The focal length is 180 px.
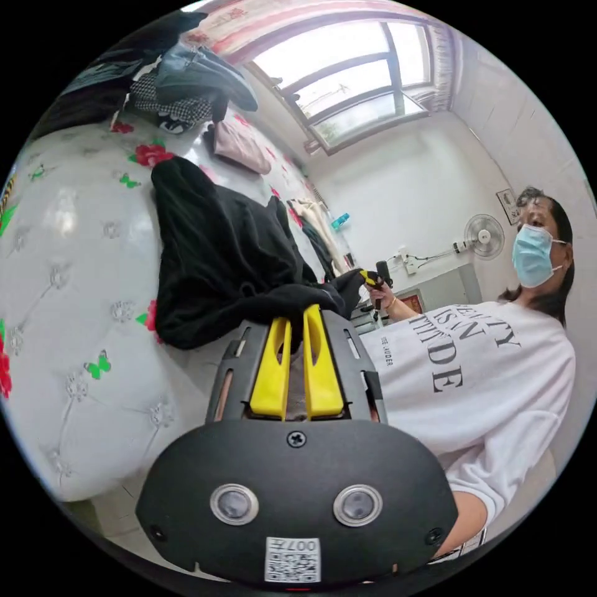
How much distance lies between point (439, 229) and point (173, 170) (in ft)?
8.514

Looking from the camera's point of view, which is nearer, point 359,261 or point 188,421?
point 188,421

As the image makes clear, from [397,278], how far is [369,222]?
2.725 ft

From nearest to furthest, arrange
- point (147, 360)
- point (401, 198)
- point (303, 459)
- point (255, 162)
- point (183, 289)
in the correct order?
1. point (303, 459)
2. point (147, 360)
3. point (183, 289)
4. point (255, 162)
5. point (401, 198)

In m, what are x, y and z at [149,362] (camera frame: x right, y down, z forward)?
(-0.220, 0.086, 0.189)

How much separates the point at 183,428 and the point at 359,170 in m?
2.858

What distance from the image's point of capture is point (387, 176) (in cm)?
180.4

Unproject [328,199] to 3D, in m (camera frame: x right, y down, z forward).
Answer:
(0.404, -1.485, 2.248)

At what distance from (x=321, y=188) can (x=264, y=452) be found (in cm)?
281.7

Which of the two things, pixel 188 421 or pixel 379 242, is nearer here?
pixel 188 421

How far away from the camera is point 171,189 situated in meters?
0.267

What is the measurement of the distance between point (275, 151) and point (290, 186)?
26.86 inches

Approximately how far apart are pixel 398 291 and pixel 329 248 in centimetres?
149.8

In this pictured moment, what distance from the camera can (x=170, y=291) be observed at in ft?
0.770

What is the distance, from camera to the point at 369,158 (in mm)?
1826

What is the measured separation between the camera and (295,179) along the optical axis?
5.100 ft

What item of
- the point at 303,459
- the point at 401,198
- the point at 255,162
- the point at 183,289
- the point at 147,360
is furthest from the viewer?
the point at 401,198

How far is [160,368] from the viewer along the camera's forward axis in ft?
0.653

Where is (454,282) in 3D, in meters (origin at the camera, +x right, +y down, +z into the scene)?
(2.025, -0.280, 1.766)

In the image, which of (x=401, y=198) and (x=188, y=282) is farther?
(x=401, y=198)

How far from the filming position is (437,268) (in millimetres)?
1832

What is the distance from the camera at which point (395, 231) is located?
77.73 inches

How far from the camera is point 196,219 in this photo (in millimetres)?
307
